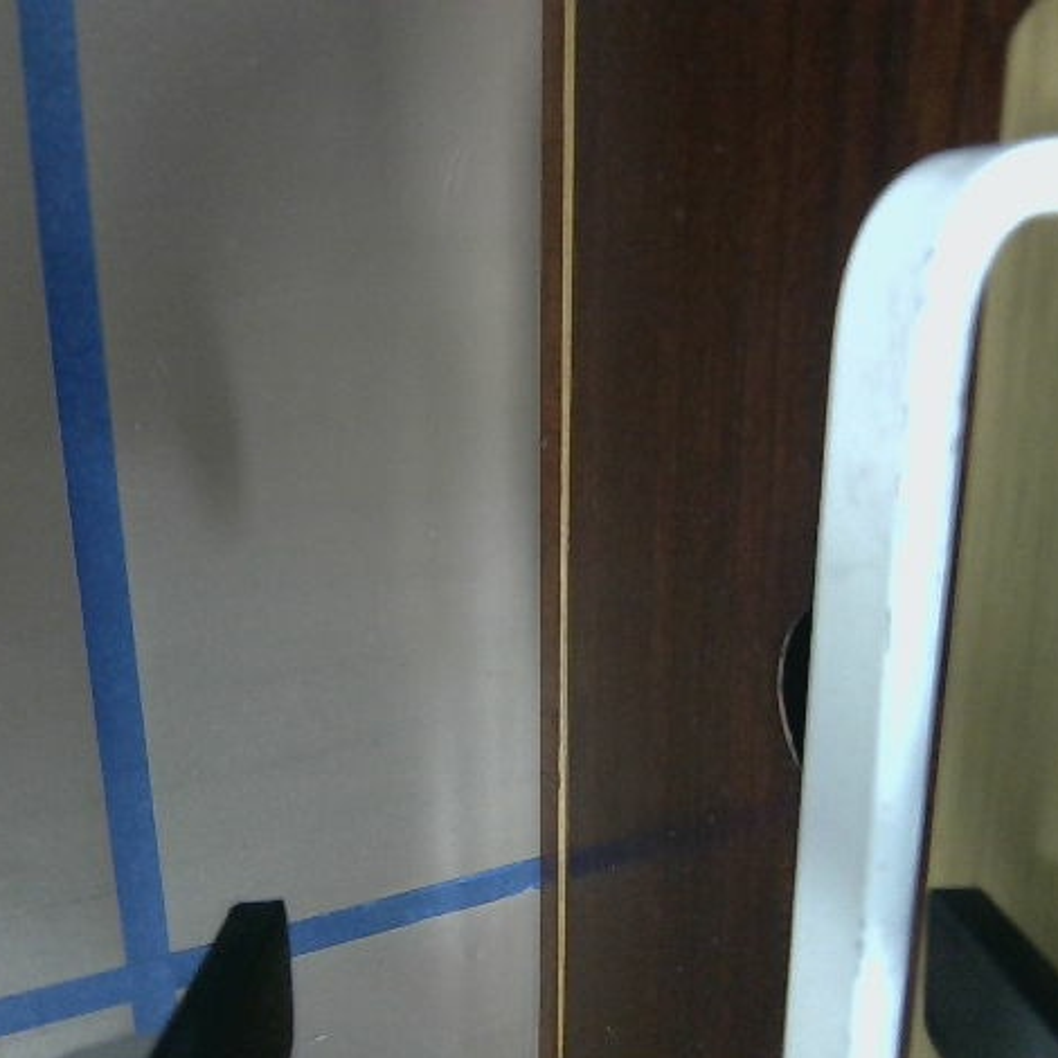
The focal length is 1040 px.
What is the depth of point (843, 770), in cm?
12.2
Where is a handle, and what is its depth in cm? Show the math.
Location: (885, 633)
Edges: (790, 949), (1029, 139)
Span in pixels = √((1029 - 790)² + (949 - 139)²) = 845 px
Actual span ≈ 9.8 cm
Depth = focal length × actual span / span in pixels = 1040 × 9.8 / 845 = 12.1 cm
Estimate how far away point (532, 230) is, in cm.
25.4
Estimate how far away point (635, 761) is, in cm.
24.2
